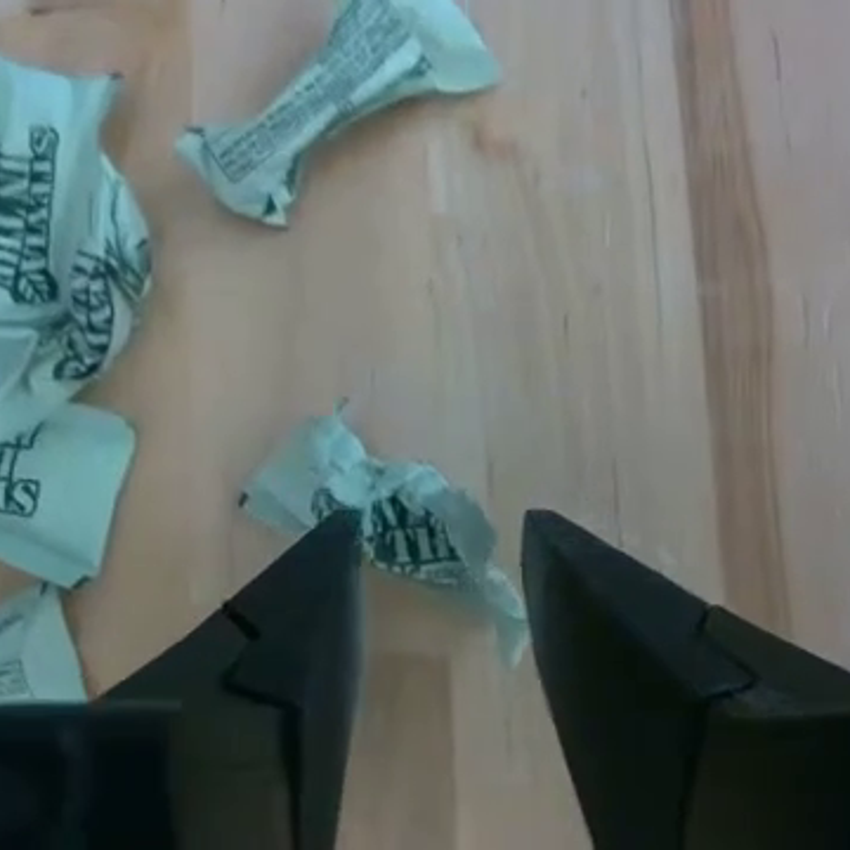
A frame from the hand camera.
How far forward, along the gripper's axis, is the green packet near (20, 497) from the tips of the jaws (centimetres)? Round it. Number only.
2

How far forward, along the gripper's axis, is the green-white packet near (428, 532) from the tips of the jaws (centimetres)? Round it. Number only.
1

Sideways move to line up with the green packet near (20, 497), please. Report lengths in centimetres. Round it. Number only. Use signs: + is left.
7

